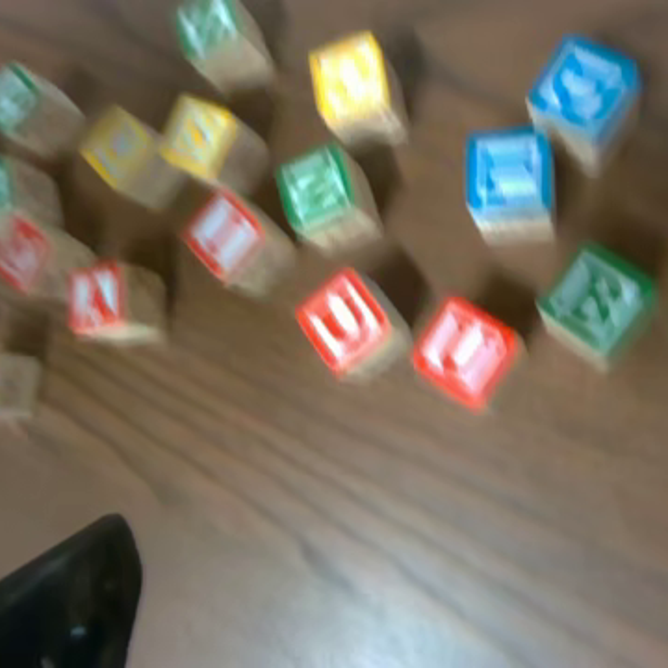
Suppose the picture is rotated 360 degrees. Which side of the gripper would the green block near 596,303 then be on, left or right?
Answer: right
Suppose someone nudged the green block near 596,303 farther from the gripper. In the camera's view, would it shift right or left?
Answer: right
